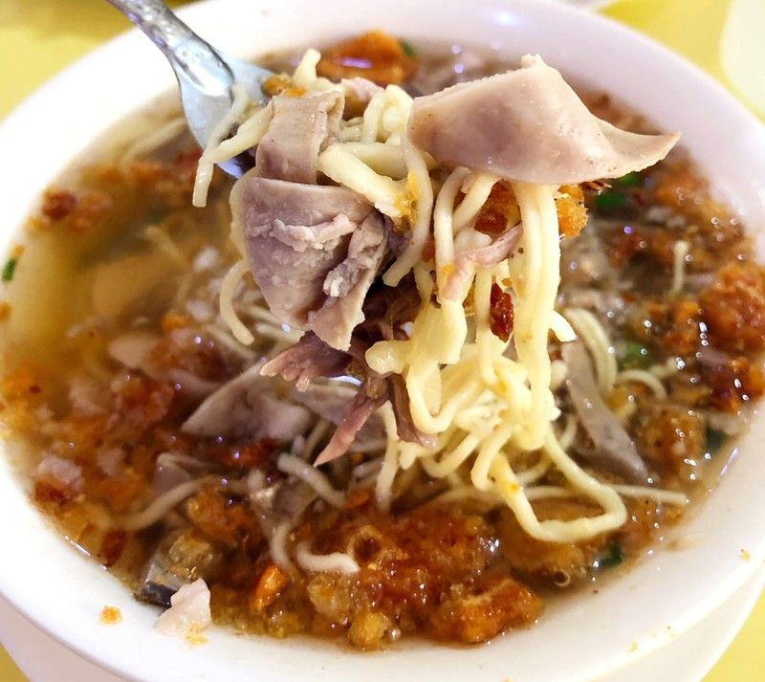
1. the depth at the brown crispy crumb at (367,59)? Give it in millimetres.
306
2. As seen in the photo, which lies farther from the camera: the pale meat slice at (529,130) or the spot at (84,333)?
spot at (84,333)
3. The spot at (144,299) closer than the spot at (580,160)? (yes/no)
No.
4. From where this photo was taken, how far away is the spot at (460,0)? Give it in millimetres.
302
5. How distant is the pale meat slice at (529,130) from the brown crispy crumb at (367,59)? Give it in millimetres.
137
